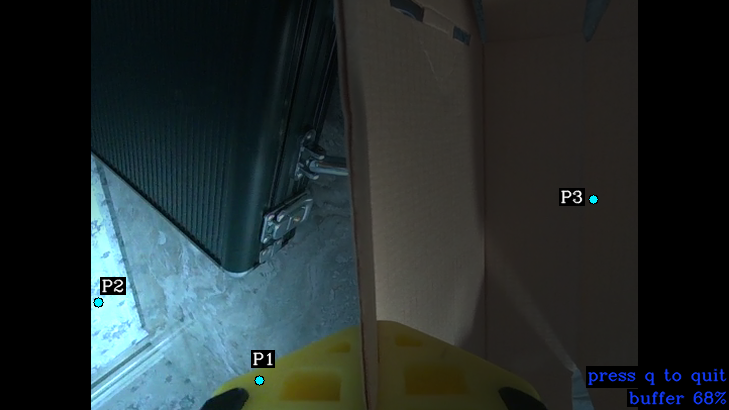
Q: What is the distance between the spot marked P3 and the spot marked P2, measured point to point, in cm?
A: 69.2 centimetres
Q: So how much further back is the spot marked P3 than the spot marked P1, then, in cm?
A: 9.4 centimetres
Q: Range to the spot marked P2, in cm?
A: 61.0 centimetres
